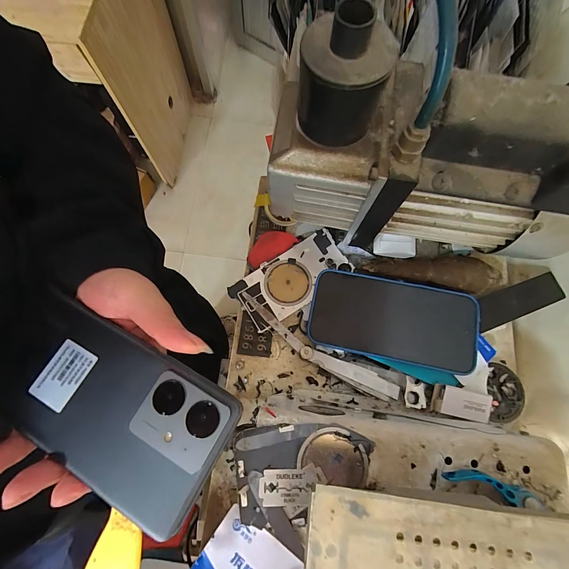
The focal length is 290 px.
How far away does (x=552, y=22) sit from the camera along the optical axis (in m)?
0.391

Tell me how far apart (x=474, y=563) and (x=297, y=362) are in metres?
0.189

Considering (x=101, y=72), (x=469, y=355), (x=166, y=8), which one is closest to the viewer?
(x=469, y=355)

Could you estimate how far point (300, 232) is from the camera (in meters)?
0.349

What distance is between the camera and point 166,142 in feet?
4.425

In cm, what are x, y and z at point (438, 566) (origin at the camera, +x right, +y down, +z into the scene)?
(8.4, 15.3, 15.8)

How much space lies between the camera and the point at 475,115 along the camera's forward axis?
18.2 centimetres

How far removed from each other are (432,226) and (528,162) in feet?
0.246

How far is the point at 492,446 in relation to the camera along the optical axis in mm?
223

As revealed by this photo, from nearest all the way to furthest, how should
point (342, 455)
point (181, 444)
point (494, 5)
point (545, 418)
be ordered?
point (181, 444), point (342, 455), point (545, 418), point (494, 5)

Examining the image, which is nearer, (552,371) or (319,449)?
(319,449)

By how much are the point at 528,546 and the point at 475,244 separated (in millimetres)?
220

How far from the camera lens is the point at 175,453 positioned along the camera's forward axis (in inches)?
6.24

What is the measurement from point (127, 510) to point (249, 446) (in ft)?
0.276

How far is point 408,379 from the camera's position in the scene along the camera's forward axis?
29.8cm

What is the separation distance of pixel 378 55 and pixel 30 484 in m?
0.301

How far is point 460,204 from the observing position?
0.237 meters

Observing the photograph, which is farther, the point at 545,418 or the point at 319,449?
the point at 545,418

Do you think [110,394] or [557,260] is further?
[557,260]

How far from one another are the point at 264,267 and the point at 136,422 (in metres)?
0.200

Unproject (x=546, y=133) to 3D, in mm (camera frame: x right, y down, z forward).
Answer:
(166, -95, 184)

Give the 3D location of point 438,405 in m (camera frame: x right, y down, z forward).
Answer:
(0.151, 0.119, 0.286)

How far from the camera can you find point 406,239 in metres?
0.325
